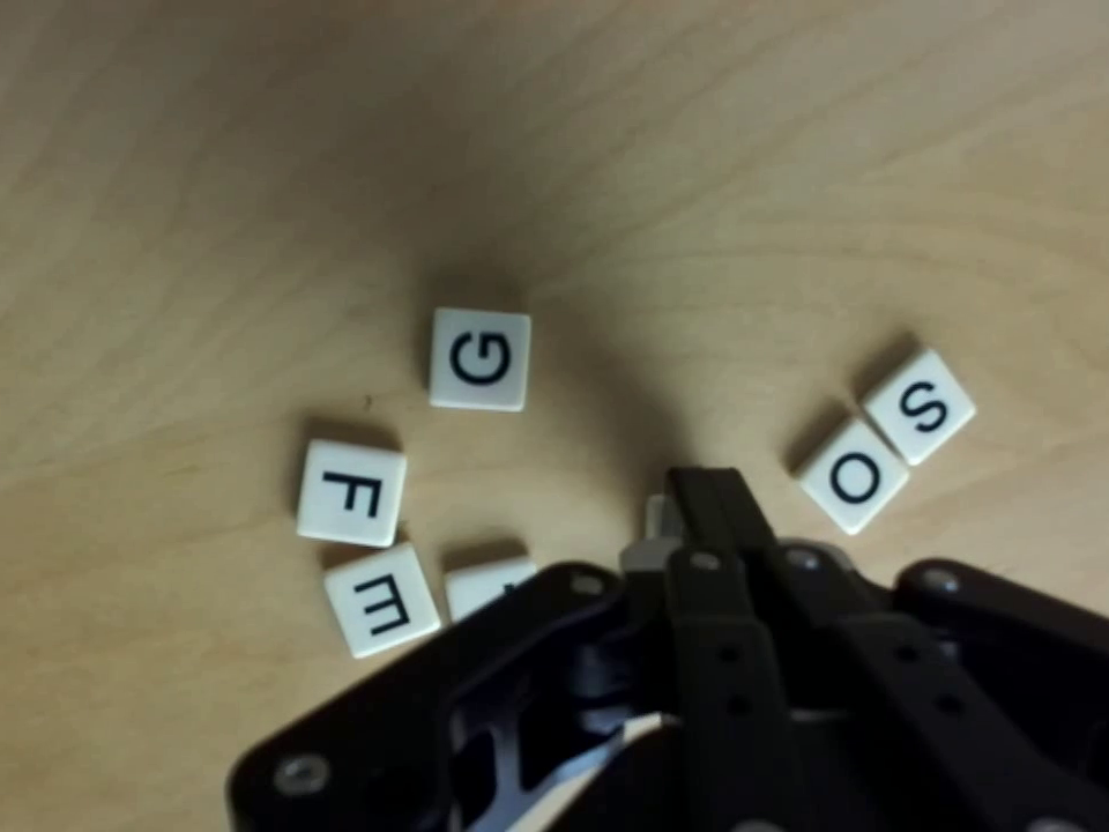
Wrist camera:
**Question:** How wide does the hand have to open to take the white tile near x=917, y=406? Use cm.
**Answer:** 1.9

